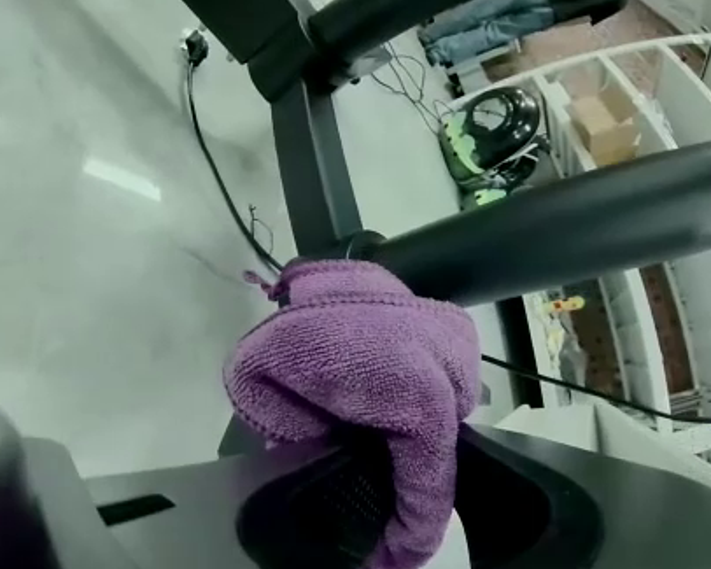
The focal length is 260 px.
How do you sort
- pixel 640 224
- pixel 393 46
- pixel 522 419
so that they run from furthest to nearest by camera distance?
1. pixel 393 46
2. pixel 522 419
3. pixel 640 224

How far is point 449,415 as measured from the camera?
7.5 cm

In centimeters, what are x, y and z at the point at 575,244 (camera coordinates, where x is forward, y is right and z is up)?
(7.7, 8.1, 1.6)

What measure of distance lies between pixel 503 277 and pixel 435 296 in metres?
0.033

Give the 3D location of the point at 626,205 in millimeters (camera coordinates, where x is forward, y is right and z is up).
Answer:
(63, 96, 31)

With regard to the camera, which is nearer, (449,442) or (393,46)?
(449,442)

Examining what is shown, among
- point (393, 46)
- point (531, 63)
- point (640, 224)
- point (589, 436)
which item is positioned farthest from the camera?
point (531, 63)

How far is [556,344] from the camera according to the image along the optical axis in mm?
851

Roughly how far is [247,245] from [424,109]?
1.022 meters

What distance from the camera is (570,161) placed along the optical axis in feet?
3.497

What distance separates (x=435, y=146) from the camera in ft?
2.980

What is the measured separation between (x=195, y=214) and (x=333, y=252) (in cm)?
14.5

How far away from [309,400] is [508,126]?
3.400ft

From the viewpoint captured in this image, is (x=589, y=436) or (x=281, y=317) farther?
(x=589, y=436)

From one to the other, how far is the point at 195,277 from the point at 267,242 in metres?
0.081

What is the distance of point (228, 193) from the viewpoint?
249mm

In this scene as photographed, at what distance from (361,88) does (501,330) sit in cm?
100.8

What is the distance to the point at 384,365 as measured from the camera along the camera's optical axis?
0.077m

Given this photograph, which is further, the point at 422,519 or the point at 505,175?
the point at 505,175

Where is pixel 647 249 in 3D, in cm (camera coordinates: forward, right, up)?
(6.1, 10.6, 1.5)

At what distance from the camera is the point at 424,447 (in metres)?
0.073

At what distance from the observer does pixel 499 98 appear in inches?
29.57

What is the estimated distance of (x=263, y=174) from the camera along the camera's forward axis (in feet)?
0.935
